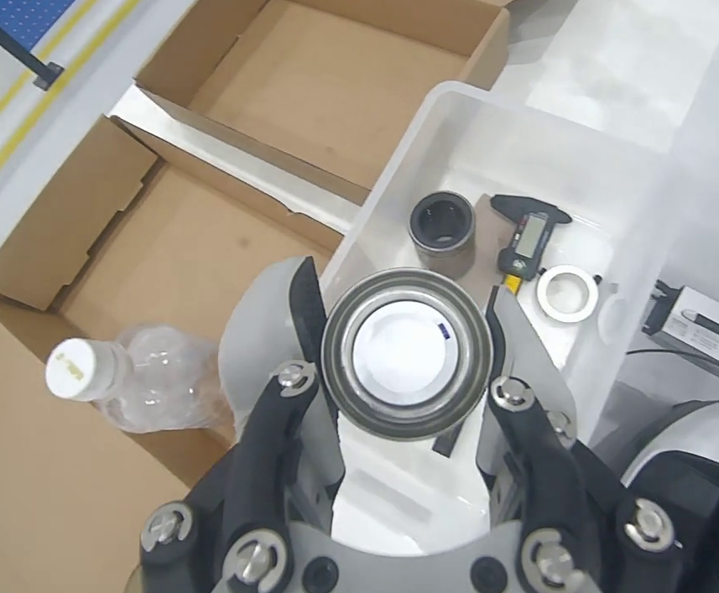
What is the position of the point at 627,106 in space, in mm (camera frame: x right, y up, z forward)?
(259, 185, 355)

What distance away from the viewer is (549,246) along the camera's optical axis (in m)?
0.34

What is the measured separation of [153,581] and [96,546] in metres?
0.36

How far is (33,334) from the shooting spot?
39.6cm

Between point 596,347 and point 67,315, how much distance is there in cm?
51.5

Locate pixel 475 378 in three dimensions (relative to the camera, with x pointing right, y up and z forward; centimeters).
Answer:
(3.0, -2.1, 10.1)

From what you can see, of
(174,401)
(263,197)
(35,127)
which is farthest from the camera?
(35,127)

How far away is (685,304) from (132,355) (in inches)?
42.56

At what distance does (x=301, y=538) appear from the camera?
66 millimetres

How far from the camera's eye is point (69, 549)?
0.35 metres

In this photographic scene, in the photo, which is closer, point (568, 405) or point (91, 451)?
point (568, 405)

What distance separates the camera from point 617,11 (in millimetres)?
385

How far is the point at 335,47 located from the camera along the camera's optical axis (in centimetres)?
45.9

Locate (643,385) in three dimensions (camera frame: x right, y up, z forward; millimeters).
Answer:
(682, -215, 890)

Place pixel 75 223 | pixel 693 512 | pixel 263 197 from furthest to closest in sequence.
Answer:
pixel 693 512, pixel 75 223, pixel 263 197

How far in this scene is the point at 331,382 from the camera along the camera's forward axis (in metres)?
0.10

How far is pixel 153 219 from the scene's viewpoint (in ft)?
1.49

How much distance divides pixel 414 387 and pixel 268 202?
0.30 metres

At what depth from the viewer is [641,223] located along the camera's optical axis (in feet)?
0.99

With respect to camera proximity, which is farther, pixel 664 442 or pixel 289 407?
pixel 664 442

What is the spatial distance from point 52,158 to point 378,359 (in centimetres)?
221.4

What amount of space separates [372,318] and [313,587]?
0.06 metres

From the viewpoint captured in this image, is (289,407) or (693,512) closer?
(289,407)
